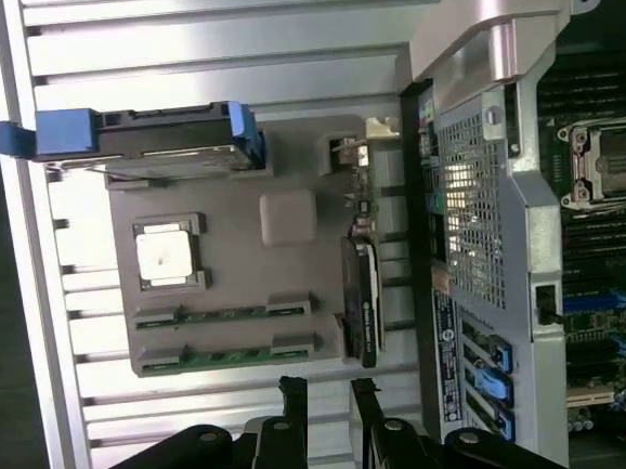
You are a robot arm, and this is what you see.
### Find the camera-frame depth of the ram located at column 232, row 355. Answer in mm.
357 mm, roughly.

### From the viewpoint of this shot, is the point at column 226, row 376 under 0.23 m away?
No.

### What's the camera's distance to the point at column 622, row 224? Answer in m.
I'd say 0.362 m.

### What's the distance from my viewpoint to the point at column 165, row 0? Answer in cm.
That's 35.1 cm.

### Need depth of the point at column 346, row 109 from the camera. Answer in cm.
Maybe 36.4 cm.

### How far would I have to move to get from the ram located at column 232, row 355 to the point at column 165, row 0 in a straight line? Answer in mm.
Around 302 mm, point to point.

